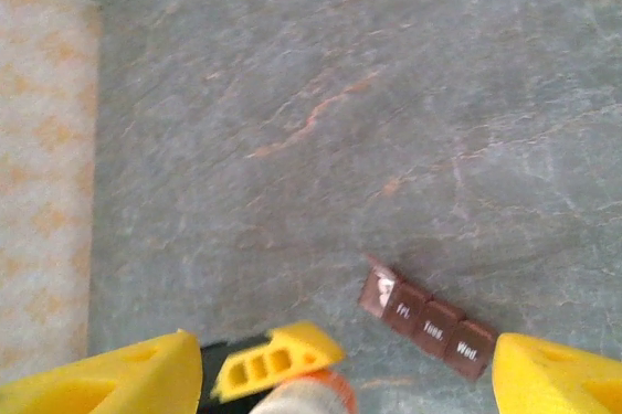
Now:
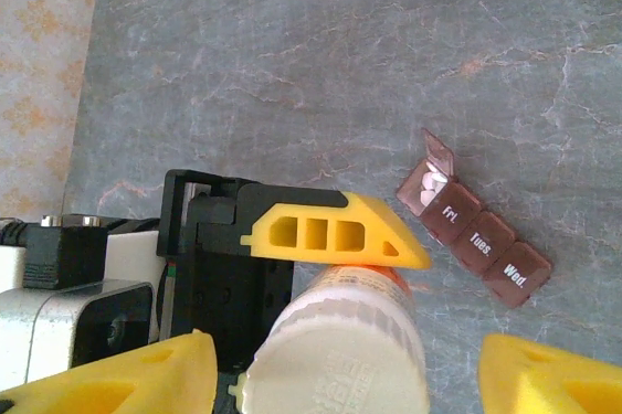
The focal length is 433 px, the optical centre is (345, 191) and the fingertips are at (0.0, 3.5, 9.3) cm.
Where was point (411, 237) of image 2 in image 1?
[329, 344]
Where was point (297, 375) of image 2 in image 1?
out of view
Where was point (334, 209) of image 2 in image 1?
[264, 345]
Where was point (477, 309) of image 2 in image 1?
[454, 388]
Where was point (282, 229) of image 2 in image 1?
[235, 373]
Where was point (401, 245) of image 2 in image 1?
[316, 352]
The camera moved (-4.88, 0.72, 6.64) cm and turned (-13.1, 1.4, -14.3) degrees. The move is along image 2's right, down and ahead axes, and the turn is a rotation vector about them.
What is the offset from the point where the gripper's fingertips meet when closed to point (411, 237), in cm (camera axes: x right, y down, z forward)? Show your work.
Same point in image 1: (329, 344)
Lens distortion: small
Corrected for the turn = (329, 344) rotated by (13.1, -1.4, 14.3) degrees = (296, 231)
Shift in x = 296 - 411 = -115 px
Pixels from centre = 296 - 345 = -49 px
Depth = (focal length × move right - pixels from centre × move ahead) / shift = (433 × (-4.88) - (-49) × 6.64) / (-115) = (-2113.04 - (-325.36)) / (-115) = -1787.68 / (-115) = 15.5 cm
Right of the camera = (x - centre x) × depth / focal length = (411 - 345) × 15.5 / 433 = 2.4 cm
Down from the camera = (y - centre y) × depth / focal length = (237 - 191) × 15.5 / 433 = 1.6 cm
From the fingertips = (right, down, depth) - fingertips = (2.4, 1.6, 15.5) - (0.0, 3.5, 9.3) = (2.4, -1.9, 6.2) cm
Between the fingers? no
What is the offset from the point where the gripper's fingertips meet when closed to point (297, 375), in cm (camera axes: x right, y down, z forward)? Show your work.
Same point in image 1: out of view, so can't triangulate
Depth ≈ 8.9 cm
Right of the camera = (x - centre x) × depth / focal length = (297 - 345) × 8.9 / 433 = -1.0 cm
Down from the camera = (y - centre y) × depth / focal length = (375 - 191) × 8.9 / 433 = 3.8 cm
From the fingertips = (right, down, depth) - fingertips = (-1.0, 3.8, 8.9) - (0.0, 3.5, 9.3) = (-1.0, 0.3, -0.4) cm
Between the fingers? yes
